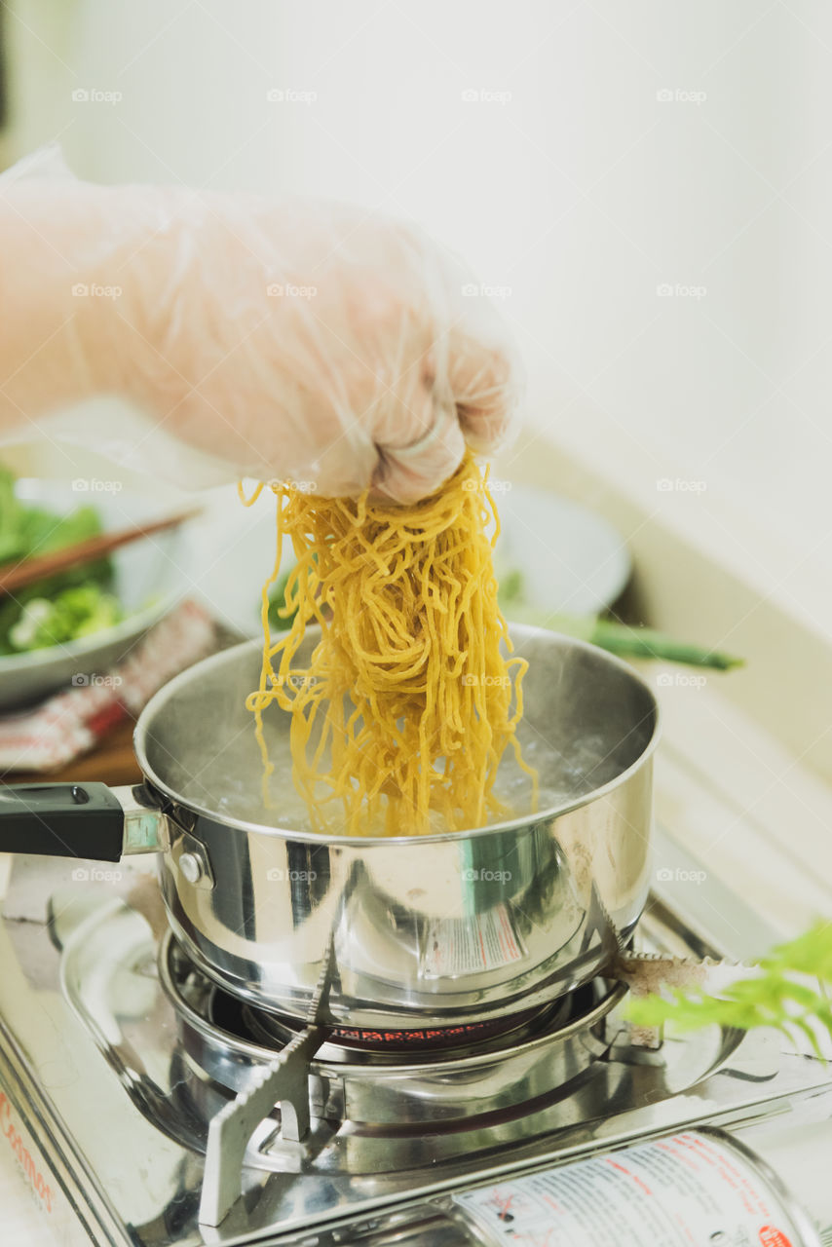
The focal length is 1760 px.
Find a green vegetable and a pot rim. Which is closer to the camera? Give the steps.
Green vegetable: at (609, 632), depth ≈ 87.0 cm
Pot rim: at (396, 840), depth ≈ 55.8 cm
Depths: 55.8 < 87.0
Answer: pot rim
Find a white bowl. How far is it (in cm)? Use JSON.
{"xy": [525, 547], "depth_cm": 92.2}
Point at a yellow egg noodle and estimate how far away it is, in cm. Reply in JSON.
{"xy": [395, 660], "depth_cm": 64.1}
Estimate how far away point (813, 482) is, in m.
0.88
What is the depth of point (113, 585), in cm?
93.3
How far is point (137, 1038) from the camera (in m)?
0.64
